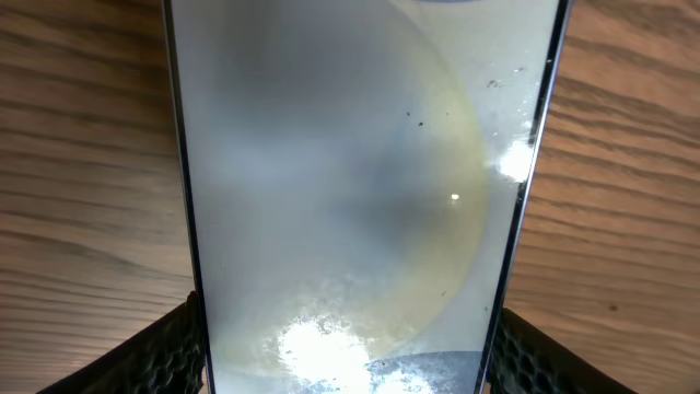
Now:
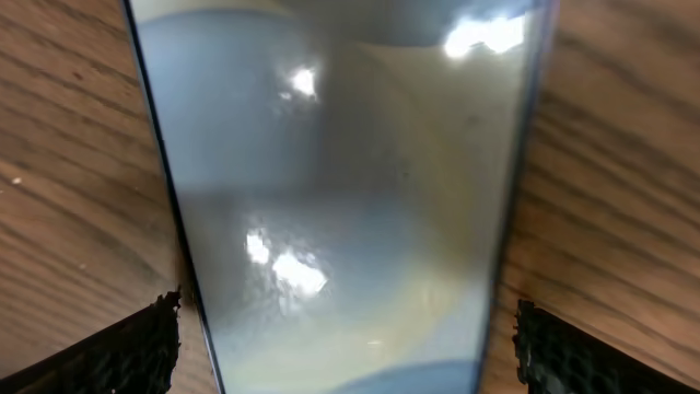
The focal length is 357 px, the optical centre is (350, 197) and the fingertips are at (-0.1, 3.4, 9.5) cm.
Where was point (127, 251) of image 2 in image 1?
[99, 254]
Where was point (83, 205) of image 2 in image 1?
[45, 227]
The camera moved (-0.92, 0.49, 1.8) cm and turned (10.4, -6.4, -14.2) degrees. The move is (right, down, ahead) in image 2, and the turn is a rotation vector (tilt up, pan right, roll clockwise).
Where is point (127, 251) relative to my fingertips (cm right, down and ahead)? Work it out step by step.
In image 1: (99, 254)
Lens distortion: small
Corrected for the turn = (99, 254) rotated by (-10.4, 6.4, 14.2) degrees = (134, 259)
Shift in y = 259 - 251 = 8 px, too small to triangulate
Estimated depth ≈ 9.4 cm
Right of the camera = (x - centre x) × depth / focal length = (127 - 350) × 9.4 / 357 = -5.9 cm
Down from the camera = (y - centre y) × depth / focal length = (251 - 197) × 9.4 / 357 = 1.4 cm
Offset = (right, down, depth) - fingertips = (-5.9, 1.4, 9.4) - (-0.1, 3.4, 9.5) = (-5.8, -2.0, -0.1) cm
Between the fingers? no
